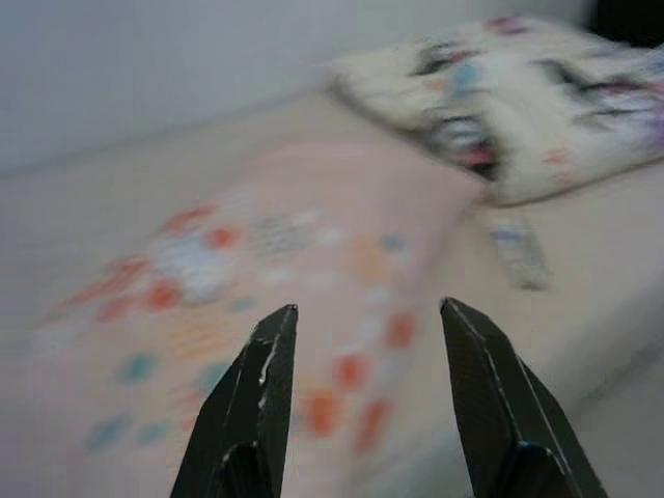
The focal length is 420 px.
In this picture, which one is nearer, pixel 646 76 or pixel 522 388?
pixel 522 388

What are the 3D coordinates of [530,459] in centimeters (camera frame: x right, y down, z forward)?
(3.2, 3.5, 6.9)

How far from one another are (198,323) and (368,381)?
157mm

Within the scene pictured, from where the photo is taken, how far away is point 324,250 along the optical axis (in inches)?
16.88

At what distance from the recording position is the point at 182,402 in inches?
12.77

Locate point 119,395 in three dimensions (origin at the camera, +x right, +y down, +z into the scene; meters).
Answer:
(-0.172, 0.118, 0.334)

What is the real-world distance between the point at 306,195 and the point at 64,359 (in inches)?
11.12

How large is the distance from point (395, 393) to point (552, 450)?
1.276 feet

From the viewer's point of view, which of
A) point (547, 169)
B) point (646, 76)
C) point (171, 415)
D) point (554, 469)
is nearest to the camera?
point (554, 469)

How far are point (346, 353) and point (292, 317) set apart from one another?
0.268m

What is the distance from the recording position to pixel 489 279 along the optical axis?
1.830ft

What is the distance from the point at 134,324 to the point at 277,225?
0.166m

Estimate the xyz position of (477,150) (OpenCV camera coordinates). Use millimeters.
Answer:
(241, -164, 716)

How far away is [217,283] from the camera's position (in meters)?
0.393

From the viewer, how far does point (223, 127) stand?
94.0cm

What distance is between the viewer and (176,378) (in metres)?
0.337

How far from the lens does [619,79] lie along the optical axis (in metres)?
0.774

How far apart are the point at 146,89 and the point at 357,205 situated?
0.627 metres

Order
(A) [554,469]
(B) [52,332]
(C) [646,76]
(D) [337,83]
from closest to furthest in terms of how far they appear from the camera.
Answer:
(A) [554,469] → (B) [52,332] → (C) [646,76] → (D) [337,83]

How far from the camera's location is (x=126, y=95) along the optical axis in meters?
0.853

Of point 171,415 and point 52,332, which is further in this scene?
point 52,332

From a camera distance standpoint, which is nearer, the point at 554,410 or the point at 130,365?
the point at 554,410

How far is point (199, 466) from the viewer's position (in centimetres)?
6.7
